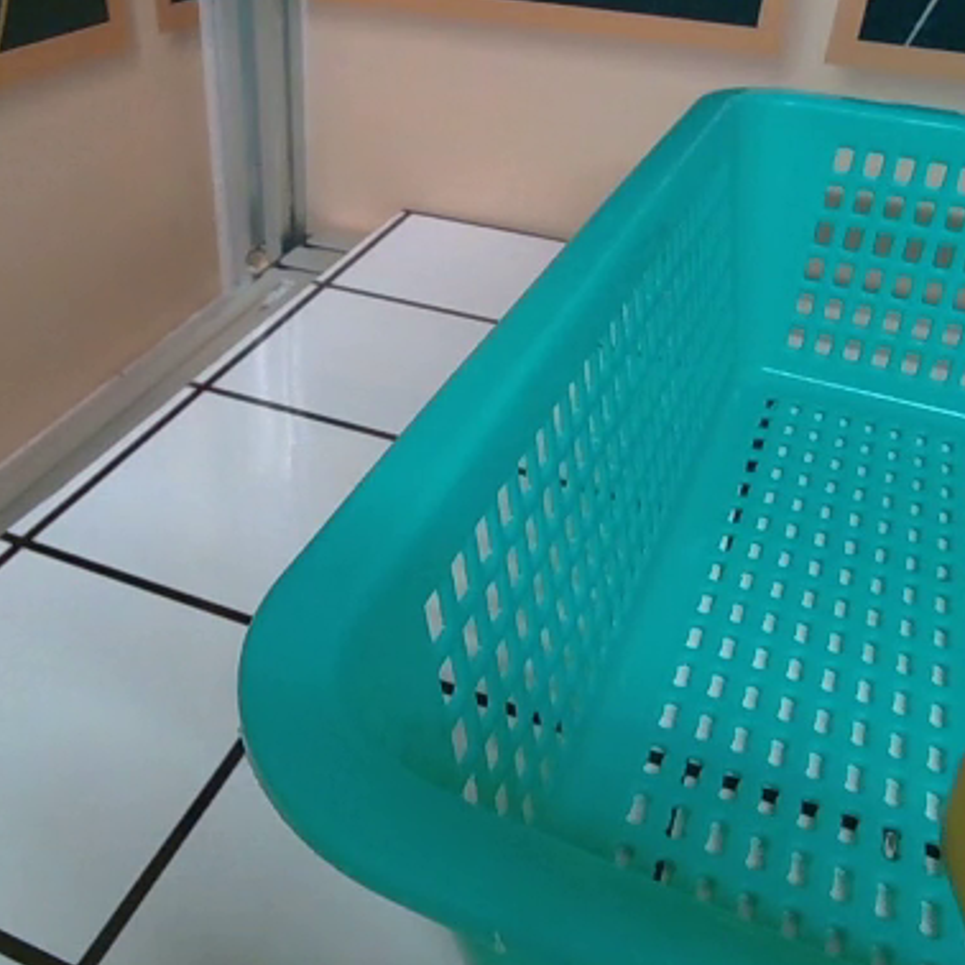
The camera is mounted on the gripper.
Question: The teal basket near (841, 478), left of the hand or right of it? Reply in plain English.
Answer: With the gripper as reference, the teal basket sits to the right.

Question: What is the remaining forward travel for the fingers to reach the teal basket? Reply in plain English.
Answer: Counting only the direction the gripper points, the teal basket is ahead of the jaw tips by 22.9 cm.

